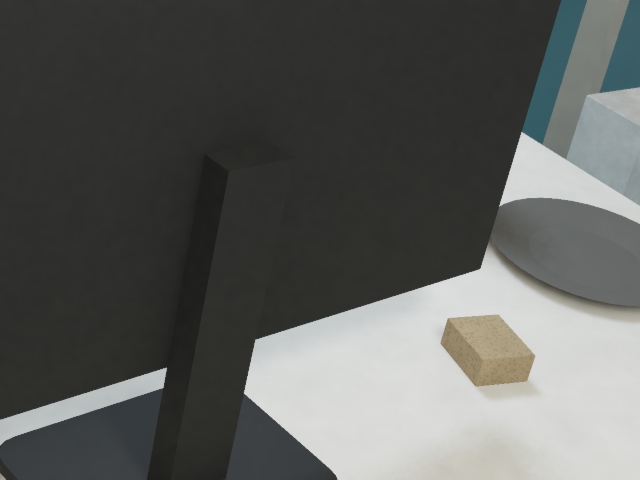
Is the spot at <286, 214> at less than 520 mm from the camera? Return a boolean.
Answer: False
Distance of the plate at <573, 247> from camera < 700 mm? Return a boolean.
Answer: False
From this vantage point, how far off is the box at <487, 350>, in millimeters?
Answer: Close to 1202 mm.
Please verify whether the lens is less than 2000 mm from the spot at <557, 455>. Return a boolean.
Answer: True
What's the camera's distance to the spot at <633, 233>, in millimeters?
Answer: The camera is 1519 mm from the spot at <633, 233>.
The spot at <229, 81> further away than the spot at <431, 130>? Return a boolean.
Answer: False
